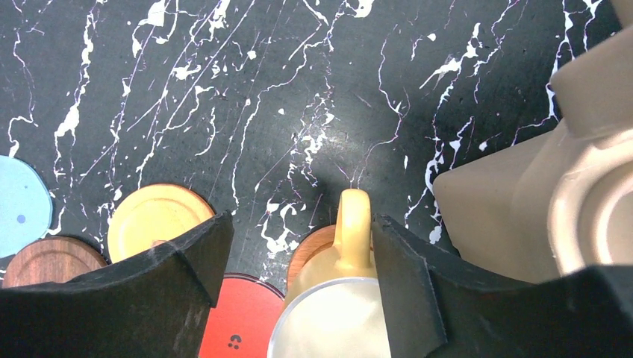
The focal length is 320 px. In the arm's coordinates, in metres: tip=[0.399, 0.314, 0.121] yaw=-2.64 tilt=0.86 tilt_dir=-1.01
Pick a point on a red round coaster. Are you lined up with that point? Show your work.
Red round coaster: at (245, 315)
Where the gripper would land if it went straight down: (314, 203)
Offset right in the image ≈ -0.056 m
Offset up in the image ≈ -0.089 m
Image right, in the arm's axes = (cos(yaw), sin(yaw)) = (cos(-2.64), sin(-2.64)) = (-0.877, -0.481)
Image up, in the arm's axes = (-sin(yaw), cos(yaw)) = (0.481, -0.877)
Move = offset right × image right + offset up × image up = -0.056 × (-0.877, -0.481) + (-0.089) × (0.481, -0.877) = (0.006, 0.105) m
Goal = tip + move = (0.399, 0.314) + (0.006, 0.105) = (0.405, 0.419) m
Length of the move = √(0.006² + 0.105²) = 0.105 m
Lined up (within 0.02 m)? 0.105 ≥ 0.02, so no
